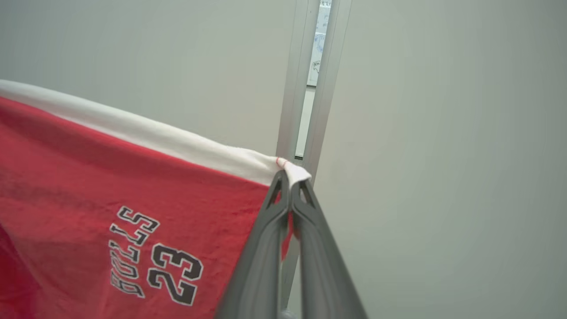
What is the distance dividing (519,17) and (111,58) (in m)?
0.707

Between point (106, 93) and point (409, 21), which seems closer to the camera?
point (409, 21)

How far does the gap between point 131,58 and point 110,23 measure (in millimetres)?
77

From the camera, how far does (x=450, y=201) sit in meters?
0.393

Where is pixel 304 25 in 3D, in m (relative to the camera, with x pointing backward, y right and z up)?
(-0.347, 0.035, 0.214)

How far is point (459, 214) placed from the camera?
395mm

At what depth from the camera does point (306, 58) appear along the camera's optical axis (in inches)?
14.37

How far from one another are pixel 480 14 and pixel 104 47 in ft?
2.179

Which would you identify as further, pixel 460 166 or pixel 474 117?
pixel 460 166

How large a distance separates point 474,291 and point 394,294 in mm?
155

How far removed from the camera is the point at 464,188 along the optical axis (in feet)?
1.248

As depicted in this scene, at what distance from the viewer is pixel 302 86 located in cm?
38.3

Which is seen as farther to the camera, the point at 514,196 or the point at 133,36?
the point at 133,36

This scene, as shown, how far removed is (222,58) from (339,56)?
0.206 m

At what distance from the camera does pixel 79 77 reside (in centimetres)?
46.4

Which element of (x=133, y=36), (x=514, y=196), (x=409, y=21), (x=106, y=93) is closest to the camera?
(x=409, y=21)

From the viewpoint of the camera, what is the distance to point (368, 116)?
38.0 cm

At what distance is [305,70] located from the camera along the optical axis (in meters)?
0.373

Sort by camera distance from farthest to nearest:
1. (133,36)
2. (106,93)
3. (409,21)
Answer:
(106,93)
(133,36)
(409,21)

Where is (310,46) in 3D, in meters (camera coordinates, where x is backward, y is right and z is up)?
(-0.358, 0.045, 0.185)

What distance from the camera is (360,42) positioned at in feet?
1.126

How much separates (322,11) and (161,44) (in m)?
0.303

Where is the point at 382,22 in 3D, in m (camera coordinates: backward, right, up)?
(-0.327, 0.151, 0.209)
